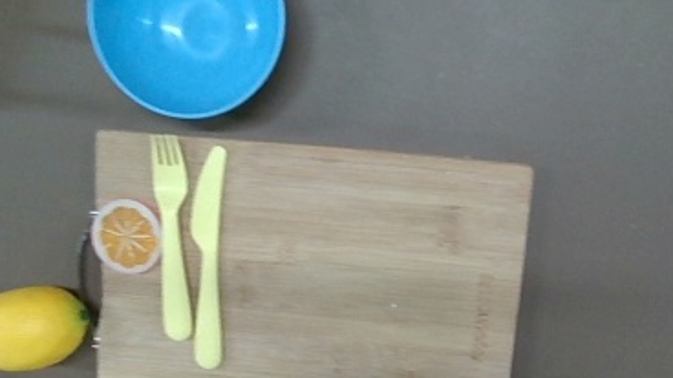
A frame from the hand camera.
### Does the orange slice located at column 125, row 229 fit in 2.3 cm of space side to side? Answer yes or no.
no

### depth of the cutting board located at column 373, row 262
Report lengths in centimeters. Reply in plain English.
The cutting board located at column 373, row 262 sits 54.6 cm from the camera.

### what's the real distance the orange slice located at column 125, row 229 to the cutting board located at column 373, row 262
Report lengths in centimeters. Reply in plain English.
The orange slice located at column 125, row 229 and the cutting board located at column 373, row 262 are 19.5 cm apart.

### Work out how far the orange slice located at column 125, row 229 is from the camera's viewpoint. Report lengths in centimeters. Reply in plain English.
The z-distance from the camera to the orange slice located at column 125, row 229 is 54.9 cm.

